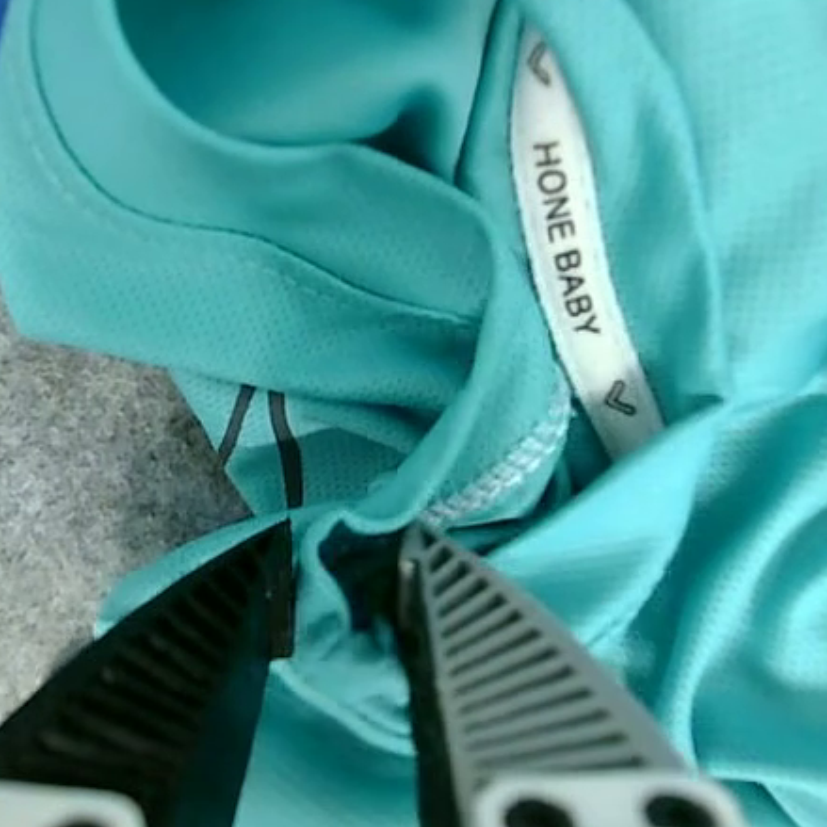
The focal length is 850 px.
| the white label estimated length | 6.0 cm |
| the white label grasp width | 1.0 cm |
